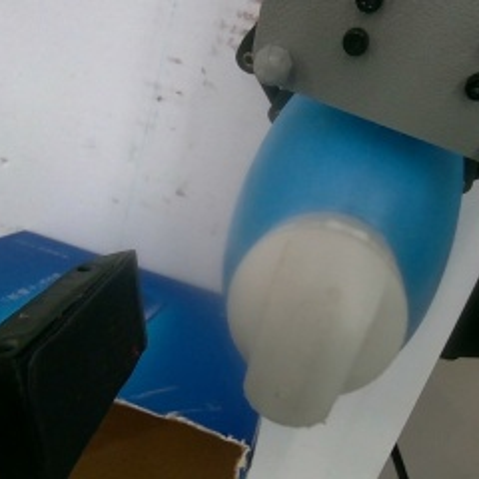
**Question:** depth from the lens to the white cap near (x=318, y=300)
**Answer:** around 7.0 centimetres

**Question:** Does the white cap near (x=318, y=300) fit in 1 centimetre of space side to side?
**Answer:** no

